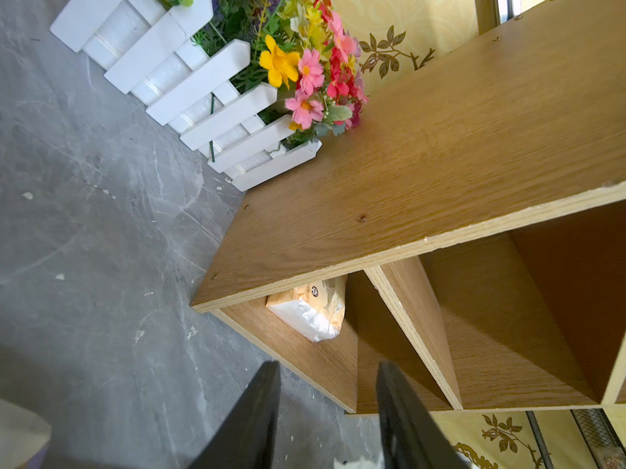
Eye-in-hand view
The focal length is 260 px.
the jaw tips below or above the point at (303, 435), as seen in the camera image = above
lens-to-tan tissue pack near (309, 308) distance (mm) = 279
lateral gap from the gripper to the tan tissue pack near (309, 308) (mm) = 16 to the left
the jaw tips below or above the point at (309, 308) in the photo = below
